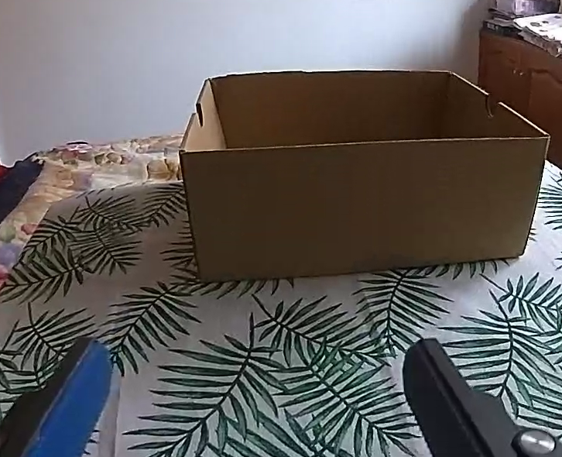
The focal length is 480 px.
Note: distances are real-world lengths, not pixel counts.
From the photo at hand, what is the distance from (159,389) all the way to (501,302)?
27.4cm

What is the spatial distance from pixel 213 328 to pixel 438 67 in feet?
7.24

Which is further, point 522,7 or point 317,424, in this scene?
point 522,7

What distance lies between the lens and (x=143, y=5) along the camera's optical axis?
1.88 m

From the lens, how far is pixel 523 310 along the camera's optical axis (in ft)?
1.15

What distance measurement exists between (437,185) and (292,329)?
6.27 inches

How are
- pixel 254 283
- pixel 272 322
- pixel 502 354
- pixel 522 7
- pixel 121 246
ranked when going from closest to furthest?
pixel 502 354, pixel 272 322, pixel 254 283, pixel 121 246, pixel 522 7

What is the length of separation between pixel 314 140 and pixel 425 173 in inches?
9.49

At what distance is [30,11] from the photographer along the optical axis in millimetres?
1798

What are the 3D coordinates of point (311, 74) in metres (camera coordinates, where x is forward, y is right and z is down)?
(0.536, 0.037, -0.179)

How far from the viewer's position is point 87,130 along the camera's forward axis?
214.4 cm

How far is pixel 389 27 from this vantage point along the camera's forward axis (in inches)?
81.54

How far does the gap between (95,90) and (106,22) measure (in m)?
0.33

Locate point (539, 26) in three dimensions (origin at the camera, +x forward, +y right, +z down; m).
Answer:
(1.625, 1.079, -0.821)

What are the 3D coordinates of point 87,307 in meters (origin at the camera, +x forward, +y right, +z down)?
(0.375, -0.163, 0.068)

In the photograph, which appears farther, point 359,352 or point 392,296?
point 392,296

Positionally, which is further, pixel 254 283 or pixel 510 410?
pixel 254 283

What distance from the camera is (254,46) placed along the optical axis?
2.05 metres

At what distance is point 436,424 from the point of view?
9.4cm

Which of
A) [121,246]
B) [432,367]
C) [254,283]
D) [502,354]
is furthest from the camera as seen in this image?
[121,246]

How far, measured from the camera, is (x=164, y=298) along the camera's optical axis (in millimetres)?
384

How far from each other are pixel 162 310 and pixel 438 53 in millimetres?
2196

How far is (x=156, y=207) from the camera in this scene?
524 millimetres
